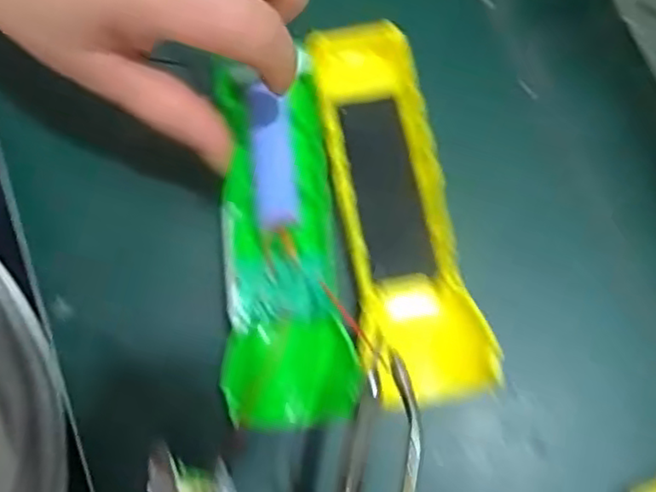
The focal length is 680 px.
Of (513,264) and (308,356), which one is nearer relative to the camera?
(308,356)

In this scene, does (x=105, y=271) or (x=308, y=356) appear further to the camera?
(x=105, y=271)

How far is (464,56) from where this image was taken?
33.6 centimetres

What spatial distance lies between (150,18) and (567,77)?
207 mm

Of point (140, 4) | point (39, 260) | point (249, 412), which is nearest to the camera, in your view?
point (140, 4)

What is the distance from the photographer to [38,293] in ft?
0.987

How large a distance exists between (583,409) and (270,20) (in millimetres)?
208

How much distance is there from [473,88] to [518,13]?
0.136 ft

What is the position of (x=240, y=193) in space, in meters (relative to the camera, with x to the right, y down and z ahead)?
(-0.036, -0.022, 0.280)

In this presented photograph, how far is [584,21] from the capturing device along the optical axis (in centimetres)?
33.2

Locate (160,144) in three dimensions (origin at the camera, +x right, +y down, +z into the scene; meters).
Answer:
(-0.082, -0.050, 0.334)

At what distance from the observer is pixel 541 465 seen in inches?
11.54

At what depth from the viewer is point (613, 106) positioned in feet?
1.062

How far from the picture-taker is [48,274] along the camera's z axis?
304mm

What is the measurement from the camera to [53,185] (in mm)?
314

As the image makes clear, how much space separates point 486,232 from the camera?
32.9 centimetres

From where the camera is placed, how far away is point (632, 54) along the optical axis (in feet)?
1.078

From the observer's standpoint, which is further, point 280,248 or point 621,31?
point 621,31

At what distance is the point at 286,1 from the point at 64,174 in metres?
0.148

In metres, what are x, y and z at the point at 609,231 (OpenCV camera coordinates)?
(0.130, -0.007, 0.315)

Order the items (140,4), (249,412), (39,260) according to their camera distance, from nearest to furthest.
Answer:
(140,4), (249,412), (39,260)

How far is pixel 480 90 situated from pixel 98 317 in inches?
8.27

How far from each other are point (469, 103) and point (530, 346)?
12.1 cm
